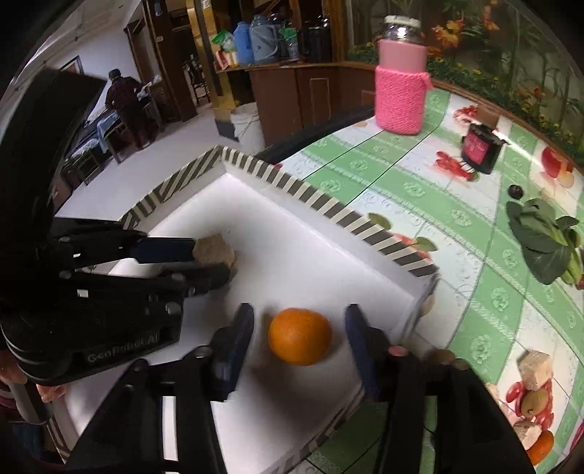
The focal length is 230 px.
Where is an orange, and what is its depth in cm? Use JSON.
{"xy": [299, 334], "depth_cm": 10.2}
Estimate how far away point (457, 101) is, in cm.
27.4
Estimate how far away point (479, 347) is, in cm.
11.0
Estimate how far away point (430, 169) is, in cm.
22.4
